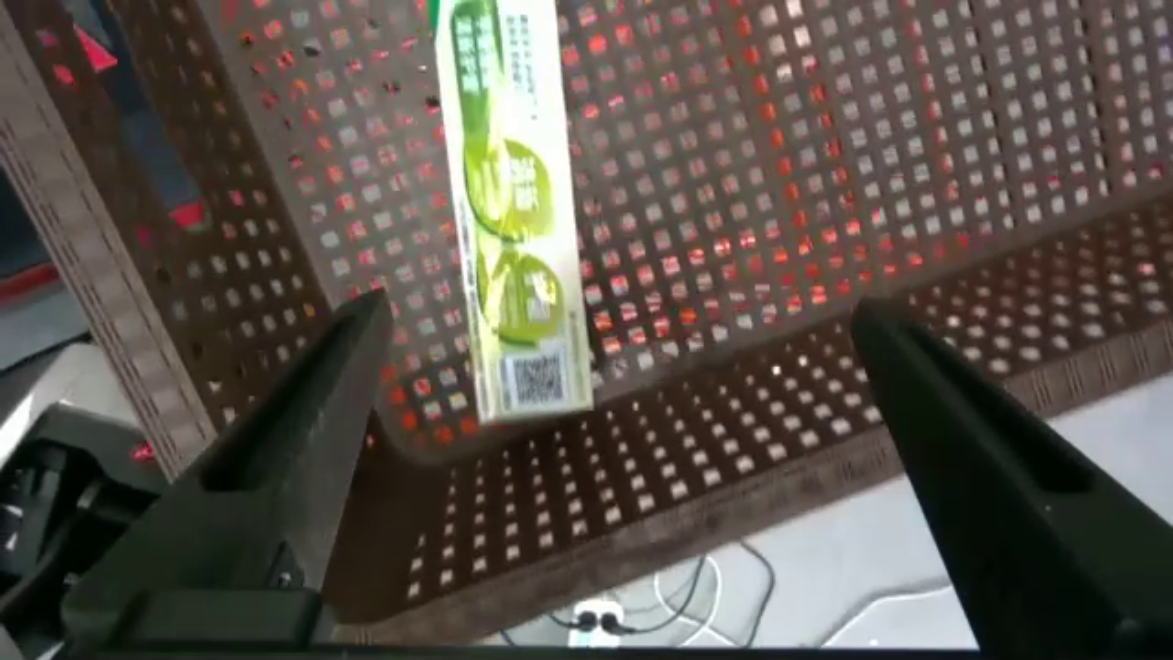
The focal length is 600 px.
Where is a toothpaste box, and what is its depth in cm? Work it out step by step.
Location: (523, 354)
Edges: (455, 212), (572, 200)
Apparent size = √((572 − 455)² + (212 − 200)²) = 118 px
Real size ≈ 3.6 cm
Depth = focal length × real size / apparent size = 600 × 3.6 / 118 = 18.3 cm
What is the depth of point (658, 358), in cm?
25.4
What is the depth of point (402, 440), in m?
0.248
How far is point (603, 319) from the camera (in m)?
0.252
